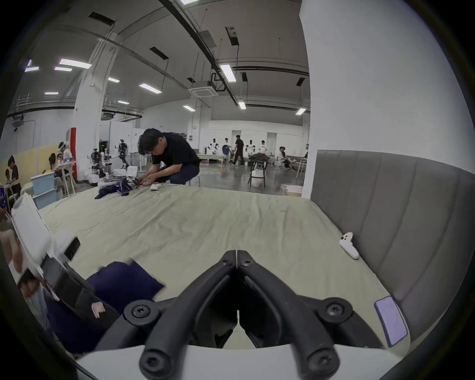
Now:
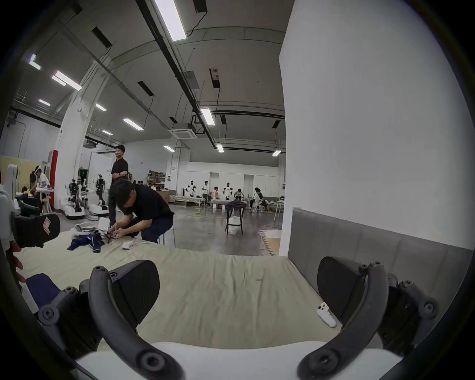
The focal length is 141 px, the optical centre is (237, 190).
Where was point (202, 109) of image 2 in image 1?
[221, 66]
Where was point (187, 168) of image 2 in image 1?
[208, 127]
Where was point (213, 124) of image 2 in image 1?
[234, 80]
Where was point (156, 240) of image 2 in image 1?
[183, 183]
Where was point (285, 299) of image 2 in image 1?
[308, 228]
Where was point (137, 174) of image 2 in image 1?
hidden
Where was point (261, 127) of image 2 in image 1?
[284, 84]
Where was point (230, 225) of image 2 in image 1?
[253, 178]
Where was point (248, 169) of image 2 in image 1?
[271, 127]
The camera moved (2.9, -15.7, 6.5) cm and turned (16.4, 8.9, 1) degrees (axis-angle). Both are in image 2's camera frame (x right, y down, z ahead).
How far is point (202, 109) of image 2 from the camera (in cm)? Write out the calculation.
Same point in image 1: (221, 66)
Lens distortion: too large to triangulate
Depth by eye ≈ 385.3 cm
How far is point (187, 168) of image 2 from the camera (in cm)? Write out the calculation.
Same point in image 1: (208, 127)
Lens distortion: small
Without the rotation = (208, 127) rotated by (-16.4, -8.9, -1) degrees = (187, 170)
Disparity in y = 170 - 168 = 2 px, too small to triangulate
Depth by eye ≈ 864.0 cm
